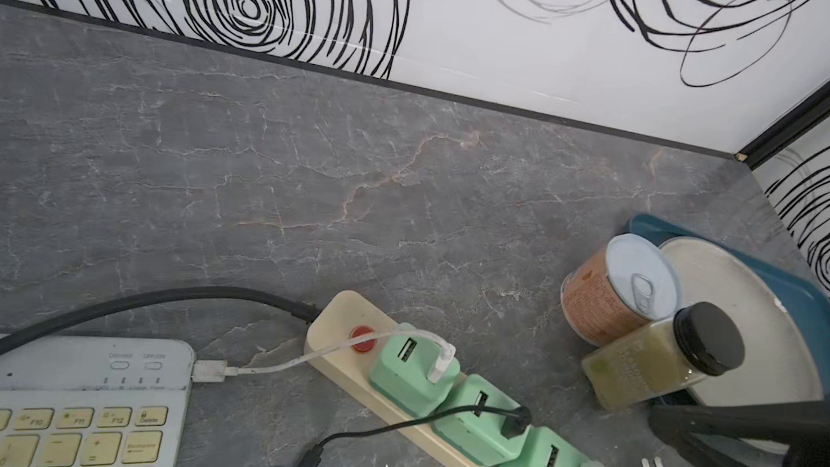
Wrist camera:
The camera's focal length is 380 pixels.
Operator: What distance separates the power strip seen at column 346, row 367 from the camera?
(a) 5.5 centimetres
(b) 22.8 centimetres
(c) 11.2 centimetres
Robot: b
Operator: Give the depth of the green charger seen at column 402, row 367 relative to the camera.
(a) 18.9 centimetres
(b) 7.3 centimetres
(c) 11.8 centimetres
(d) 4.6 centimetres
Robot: a
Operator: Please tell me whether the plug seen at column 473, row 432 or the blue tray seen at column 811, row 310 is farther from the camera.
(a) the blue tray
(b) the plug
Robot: a
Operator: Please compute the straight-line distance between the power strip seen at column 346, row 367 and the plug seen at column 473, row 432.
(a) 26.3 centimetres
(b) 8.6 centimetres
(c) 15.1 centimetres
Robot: b
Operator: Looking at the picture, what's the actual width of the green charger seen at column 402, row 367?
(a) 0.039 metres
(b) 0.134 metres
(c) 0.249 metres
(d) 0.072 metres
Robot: a
